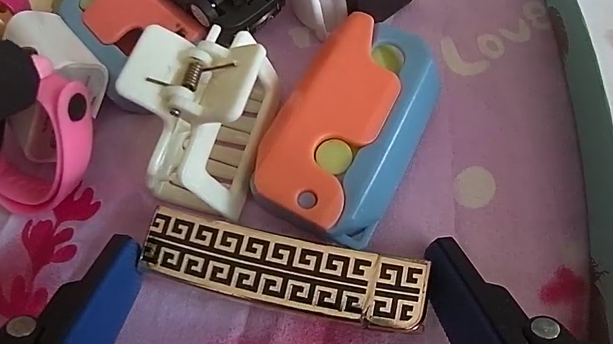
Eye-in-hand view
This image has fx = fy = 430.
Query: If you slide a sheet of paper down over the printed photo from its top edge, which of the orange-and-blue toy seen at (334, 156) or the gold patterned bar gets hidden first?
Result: the orange-and-blue toy
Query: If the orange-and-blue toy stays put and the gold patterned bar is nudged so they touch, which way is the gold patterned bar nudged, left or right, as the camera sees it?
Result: right
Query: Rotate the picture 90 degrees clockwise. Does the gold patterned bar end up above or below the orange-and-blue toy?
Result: above
